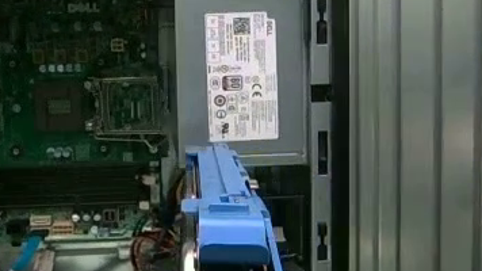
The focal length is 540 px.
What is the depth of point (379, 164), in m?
0.497
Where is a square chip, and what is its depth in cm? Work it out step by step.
Pixel: (57, 100)
Opposite edges: (59, 81), (59, 130)
Span in pixels = 130 - 81 = 49 px
Actual span: about 4.2 cm
Depth = focal length * actual span / span in pixels = 540 * 4.2 / 49 = 46.3 cm
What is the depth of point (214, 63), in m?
0.322
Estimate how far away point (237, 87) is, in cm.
32.4
